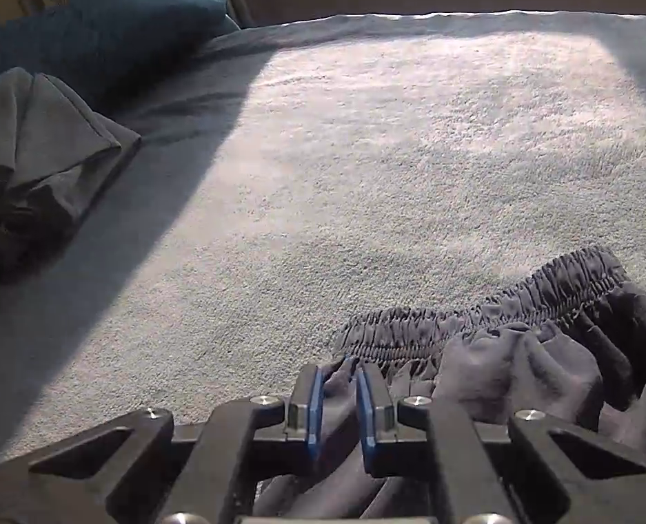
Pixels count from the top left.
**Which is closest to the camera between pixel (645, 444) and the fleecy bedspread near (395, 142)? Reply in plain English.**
Depth-wise, of pixel (645, 444) and the fleecy bedspread near (395, 142), the nearer is pixel (645, 444).

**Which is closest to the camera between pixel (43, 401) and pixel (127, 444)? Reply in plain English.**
Depth-wise, of pixel (43, 401) and pixel (127, 444), the nearer is pixel (127, 444).

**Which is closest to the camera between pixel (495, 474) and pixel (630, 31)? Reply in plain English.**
Depth-wise, of pixel (495, 474) and pixel (630, 31), the nearer is pixel (495, 474).

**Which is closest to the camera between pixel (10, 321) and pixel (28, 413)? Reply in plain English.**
Depth-wise, of pixel (10, 321) and pixel (28, 413), the nearer is pixel (28, 413).

